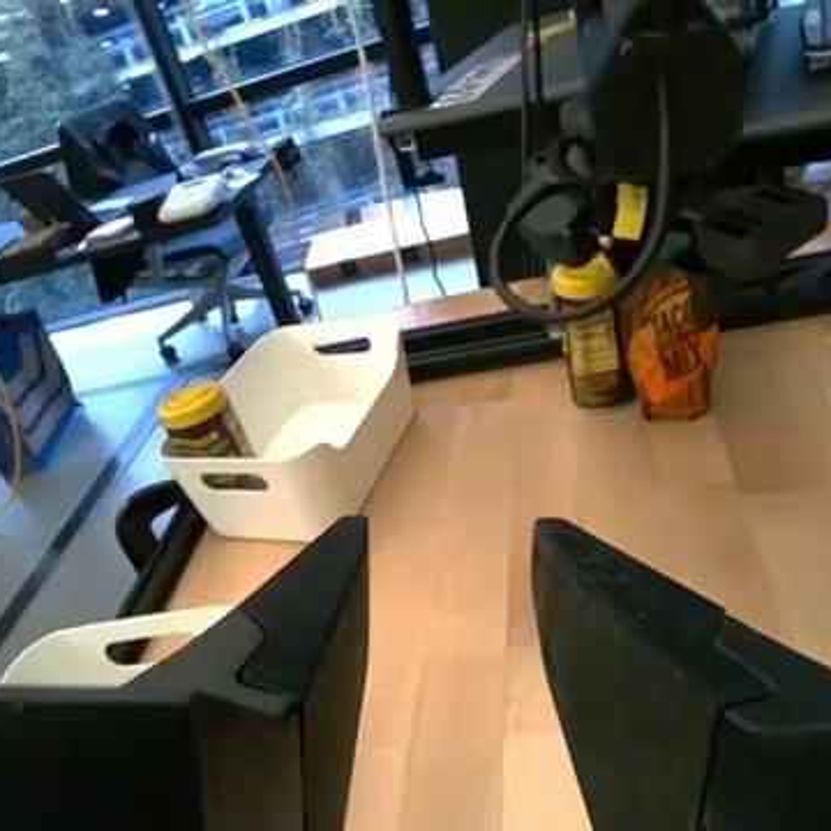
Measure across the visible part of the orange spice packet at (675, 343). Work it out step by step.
Real span ≈ 6.3 cm
Edges: (624, 343), (716, 343)
Span in pixels = 716 - 624 = 92 px
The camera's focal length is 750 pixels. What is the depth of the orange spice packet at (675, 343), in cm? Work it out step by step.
Distance from the camera = focal length * real span / span in pixels = 750 * 6.3 / 92 = 51.4 cm
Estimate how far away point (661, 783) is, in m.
0.067
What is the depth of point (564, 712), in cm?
9.1
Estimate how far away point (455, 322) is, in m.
0.717
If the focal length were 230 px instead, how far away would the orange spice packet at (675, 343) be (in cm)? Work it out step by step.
Distance from the camera = focal length * real span / span in pixels = 230 * 6.3 / 92 = 15.8 cm
